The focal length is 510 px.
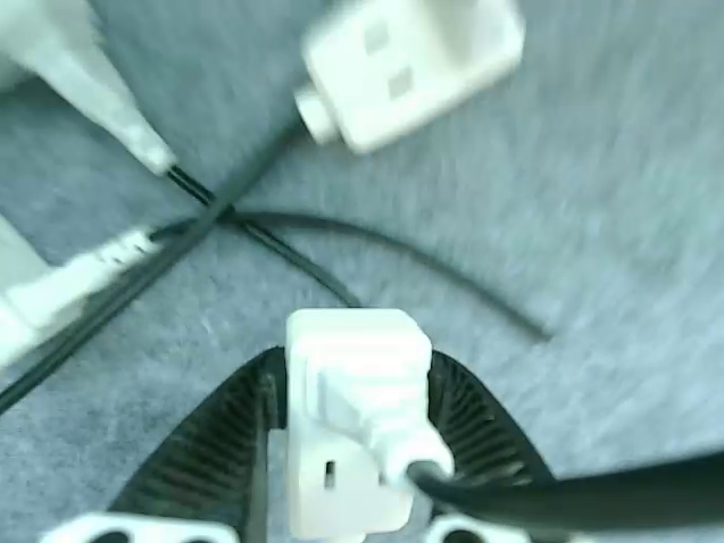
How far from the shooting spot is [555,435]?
16.8 cm

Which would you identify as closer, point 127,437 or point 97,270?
point 97,270

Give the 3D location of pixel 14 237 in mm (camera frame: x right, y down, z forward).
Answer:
(-99, -10, 149)

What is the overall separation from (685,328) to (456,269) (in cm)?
7.3

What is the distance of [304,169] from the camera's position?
14.7 centimetres

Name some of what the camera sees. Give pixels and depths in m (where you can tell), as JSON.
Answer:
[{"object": "white socket block", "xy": [408, 61], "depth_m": 0.115}, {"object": "white plug", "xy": [346, 412]}]

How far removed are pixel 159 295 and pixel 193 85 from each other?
6.4 cm

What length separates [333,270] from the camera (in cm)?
15.6

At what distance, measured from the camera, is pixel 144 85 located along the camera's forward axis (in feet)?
0.47

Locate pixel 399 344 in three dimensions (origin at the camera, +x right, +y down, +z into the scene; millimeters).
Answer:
(8, 16, 111)

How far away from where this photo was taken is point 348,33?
0.377 feet

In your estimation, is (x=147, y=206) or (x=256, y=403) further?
(x=147, y=206)

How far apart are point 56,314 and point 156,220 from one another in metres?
0.04

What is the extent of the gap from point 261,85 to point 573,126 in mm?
85

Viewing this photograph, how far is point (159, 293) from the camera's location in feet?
0.53

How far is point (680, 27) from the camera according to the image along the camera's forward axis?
12.9 cm

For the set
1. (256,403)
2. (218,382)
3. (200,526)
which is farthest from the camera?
(218,382)

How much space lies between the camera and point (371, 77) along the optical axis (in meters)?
0.12
